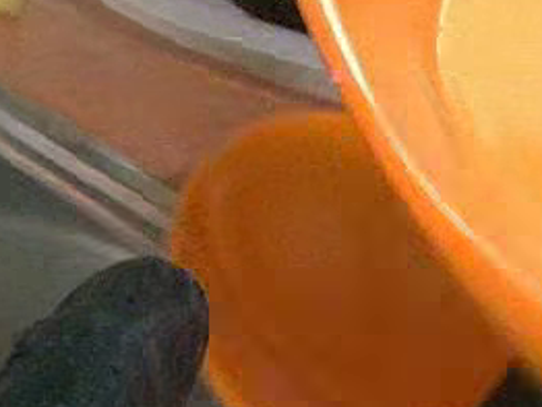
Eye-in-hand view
Estimate depth: the spot at pixel (x=44, y=52).
Options: 0.269 m | 0.384 m
0.384 m

From the camera's point of view, is the spot at pixel (x=145, y=325) or the spot at pixel (x=104, y=36) farther away?
Options: the spot at pixel (x=104, y=36) | the spot at pixel (x=145, y=325)
the spot at pixel (x=104, y=36)

Where along the depth axis is the spot at pixel (x=154, y=3), counting from the camera?
Options: 0.426 m | 0.654 m
0.426 m

